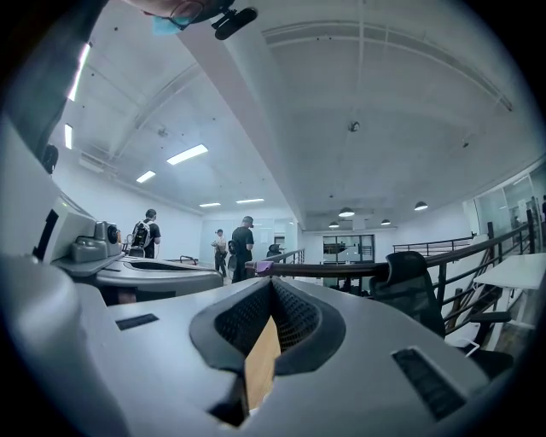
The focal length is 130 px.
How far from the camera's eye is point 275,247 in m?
2.62

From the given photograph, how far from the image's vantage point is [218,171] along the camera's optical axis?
4.06 m

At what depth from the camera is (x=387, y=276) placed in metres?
0.58

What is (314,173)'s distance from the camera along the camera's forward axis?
12.115 feet

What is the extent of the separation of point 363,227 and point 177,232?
362.70 inches

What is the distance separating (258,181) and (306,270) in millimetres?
4166

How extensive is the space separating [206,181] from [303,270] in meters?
4.95

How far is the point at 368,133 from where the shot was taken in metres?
2.15

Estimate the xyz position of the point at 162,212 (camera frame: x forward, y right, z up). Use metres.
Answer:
(4.833, -5.099, 0.111)

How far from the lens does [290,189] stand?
2.37 metres

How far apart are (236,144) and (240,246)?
257.3 cm

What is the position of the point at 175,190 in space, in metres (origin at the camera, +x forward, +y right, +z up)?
(5.087, -4.571, 1.147)

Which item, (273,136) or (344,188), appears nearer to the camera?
(273,136)

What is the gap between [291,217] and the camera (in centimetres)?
583.1

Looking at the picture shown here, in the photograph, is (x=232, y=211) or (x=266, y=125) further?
(x=232, y=211)

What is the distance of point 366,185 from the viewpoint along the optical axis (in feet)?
12.88

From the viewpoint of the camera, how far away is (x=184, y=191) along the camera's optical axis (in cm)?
518.1

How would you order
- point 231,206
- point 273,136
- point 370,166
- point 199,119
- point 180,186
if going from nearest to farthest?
point 273,136 < point 199,119 < point 370,166 < point 180,186 < point 231,206

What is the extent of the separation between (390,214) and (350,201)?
285.2 centimetres

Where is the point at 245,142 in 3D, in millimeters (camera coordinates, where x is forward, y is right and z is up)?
(2993, -721, 1851)

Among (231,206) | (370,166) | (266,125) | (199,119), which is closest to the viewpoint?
(266,125)

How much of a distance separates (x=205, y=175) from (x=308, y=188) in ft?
12.29

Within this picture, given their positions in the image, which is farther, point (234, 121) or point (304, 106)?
point (234, 121)
